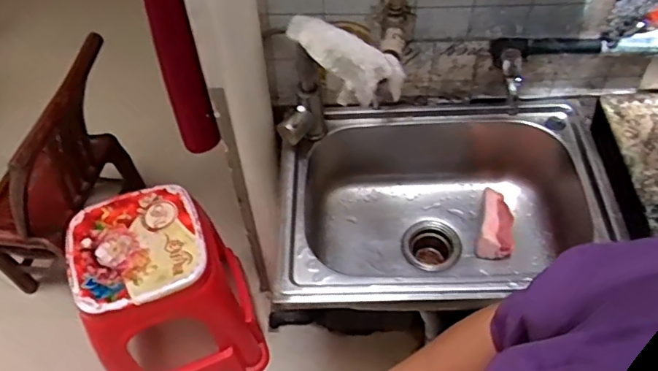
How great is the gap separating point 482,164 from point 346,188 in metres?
0.27

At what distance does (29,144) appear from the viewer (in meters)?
1.08

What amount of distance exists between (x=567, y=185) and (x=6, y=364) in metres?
1.44

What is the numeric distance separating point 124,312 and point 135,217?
0.687 ft

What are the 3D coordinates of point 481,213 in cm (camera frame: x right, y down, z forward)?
(28.2, 5.2, 102.7)

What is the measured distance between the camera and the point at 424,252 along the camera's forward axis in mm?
1091

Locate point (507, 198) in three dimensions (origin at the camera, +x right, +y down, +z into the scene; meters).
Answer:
(0.342, 0.024, 1.060)

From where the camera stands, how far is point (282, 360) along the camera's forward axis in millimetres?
1454

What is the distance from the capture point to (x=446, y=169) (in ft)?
3.52

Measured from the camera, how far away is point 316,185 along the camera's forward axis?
108.3 centimetres

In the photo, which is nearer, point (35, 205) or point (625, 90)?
point (625, 90)

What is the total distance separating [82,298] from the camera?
1081mm

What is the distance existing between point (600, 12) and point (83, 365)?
1.41m

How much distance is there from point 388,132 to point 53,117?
0.66 metres

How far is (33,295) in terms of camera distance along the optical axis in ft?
5.12

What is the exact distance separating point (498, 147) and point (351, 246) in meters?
0.33

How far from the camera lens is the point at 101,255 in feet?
3.77

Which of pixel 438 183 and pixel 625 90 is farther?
pixel 438 183

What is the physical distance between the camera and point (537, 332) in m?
0.36

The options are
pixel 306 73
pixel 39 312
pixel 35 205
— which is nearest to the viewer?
pixel 306 73

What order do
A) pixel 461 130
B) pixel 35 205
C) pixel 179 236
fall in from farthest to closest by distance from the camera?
pixel 35 205 → pixel 179 236 → pixel 461 130

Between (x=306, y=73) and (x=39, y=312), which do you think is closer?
(x=306, y=73)

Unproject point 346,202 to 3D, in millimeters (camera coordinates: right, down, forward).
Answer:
(34, 34, 1088)
